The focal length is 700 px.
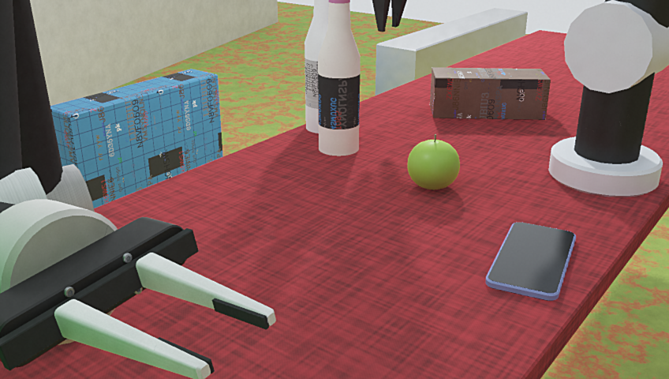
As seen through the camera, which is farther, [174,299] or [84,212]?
[174,299]

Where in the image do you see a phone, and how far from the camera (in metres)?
[532,261], 0.722 metres

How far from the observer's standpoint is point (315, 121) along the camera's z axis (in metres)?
1.104

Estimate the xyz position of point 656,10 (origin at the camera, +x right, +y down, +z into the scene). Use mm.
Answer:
(373, -207, 811)

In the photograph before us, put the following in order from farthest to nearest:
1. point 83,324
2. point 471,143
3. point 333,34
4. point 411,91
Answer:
1. point 411,91
2. point 471,143
3. point 333,34
4. point 83,324

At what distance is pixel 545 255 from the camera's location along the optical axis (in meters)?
0.734

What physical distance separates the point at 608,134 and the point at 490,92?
30.1 cm

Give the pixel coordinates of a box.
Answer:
(489,93)

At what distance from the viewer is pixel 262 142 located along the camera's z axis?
1.071 meters

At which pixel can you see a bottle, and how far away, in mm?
[338,84], 977 mm

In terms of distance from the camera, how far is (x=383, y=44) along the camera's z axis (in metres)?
2.232

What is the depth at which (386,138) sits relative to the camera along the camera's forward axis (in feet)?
3.569

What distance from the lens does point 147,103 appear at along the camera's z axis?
7.303ft

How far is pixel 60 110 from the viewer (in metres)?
2.054

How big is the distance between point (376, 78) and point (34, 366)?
71.78 inches

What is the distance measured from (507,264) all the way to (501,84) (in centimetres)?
50.9

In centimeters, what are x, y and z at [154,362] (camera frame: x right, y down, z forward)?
(-7.4, 7.1, 28.9)

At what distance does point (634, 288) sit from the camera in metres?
2.059

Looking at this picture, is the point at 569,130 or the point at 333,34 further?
the point at 569,130

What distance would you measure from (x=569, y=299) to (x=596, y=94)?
32.2 centimetres
